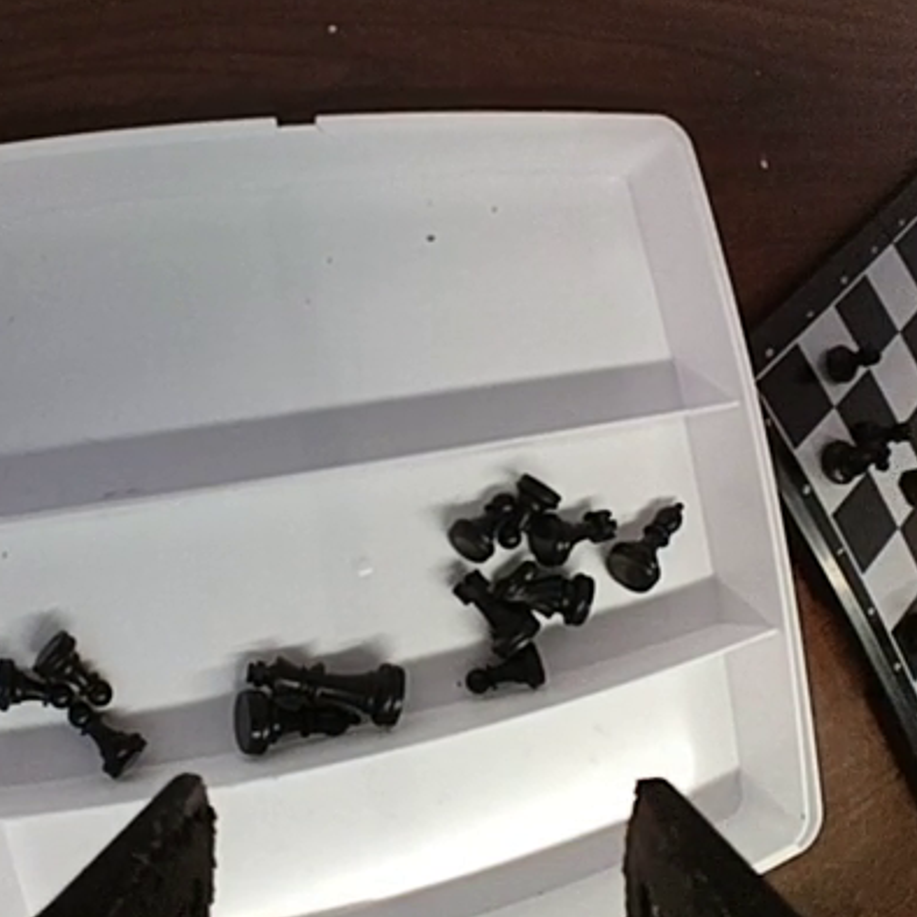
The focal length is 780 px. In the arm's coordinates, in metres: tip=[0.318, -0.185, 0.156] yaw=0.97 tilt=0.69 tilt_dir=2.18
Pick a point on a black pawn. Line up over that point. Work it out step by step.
Black pawn: pixel (524, 669)
Where the gripper would land: (297, 689)
Gap right in the picture ~ 0.072 m
Gap up in the picture ~ 0.003 m
Picture right, in the arm's axes = (cos(yaw), sin(yaw)) = (cos(0.97), sin(0.97)) = (0.565, 0.825)
Picture up, in the arm's axes = (-sin(yaw), cos(yaw)) = (-0.825, 0.565)
Move = gap right * picture right + gap up * picture up = 0.072 * (0.565, 0.825) + 0.003 * (-0.825, 0.565) = (0.038, 0.061) m
Target = tip + move = (0.318, -0.185) + (0.038, 0.061) = (0.356, -0.124) m
Distance to move = sqrt(0.038**2 + 0.061**2) = 0.072 m
Already lined up (within 0.02 m)? 0.072 >= 0.02, so no
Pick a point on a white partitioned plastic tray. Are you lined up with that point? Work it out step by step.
White partitioned plastic tray: pixel (178, 385)
Where the gripper would land: (297, 689)
Gap right in the picture ~ -0.039 m
Gap up in the picture ~ 0.090 m
Picture right, in the arm's axes = (cos(yaw), sin(yaw)) = (cos(0.97), sin(0.97)) = (0.565, 0.825)
Picture up, in the arm's axes = (-sin(yaw), cos(yaw)) = (-0.825, 0.565)
Move = gap right * picture right + gap up * picture up = -0.039 * (0.565, 0.825) + 0.090 * (-0.825, 0.565) = (-0.096, 0.019) m
Target = tip + move = (0.318, -0.185) + (-0.096, 0.019) = (0.222, -0.166) m
Distance to move = sqrt((-0.096)**2 + 0.019**2) = 0.098 m
Lined up (within 0.02 m)? 0.098 >= 0.02, so no
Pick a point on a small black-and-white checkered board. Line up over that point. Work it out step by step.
Small black-and-white checkered board: pixel (887, 296)
Where the gripper would land: (297, 689)
Gap right in the picture ~ 0.258 m
Gap up in the picture ~ 0.151 m
Picture right, in the arm's axes = (cos(yaw), sin(yaw)) = (cos(0.97), sin(0.97)) = (0.565, 0.825)
Picture up, in the arm's axes = (-sin(yaw), cos(yaw)) = (-0.825, 0.565)
Move = gap right * picture right + gap up * picture up = 0.258 * (0.565, 0.825) + 0.151 * (-0.825, 0.565) = (0.021, 0.298) m
Target = tip + move = (0.318, -0.185) + (0.021, 0.298) = (0.339, 0.113) m
Distance to move = sqrt(0.021**2 + 0.298**2) = 0.299 m
Already lined up (within 0.02 m)? 0.299 >= 0.02, so no
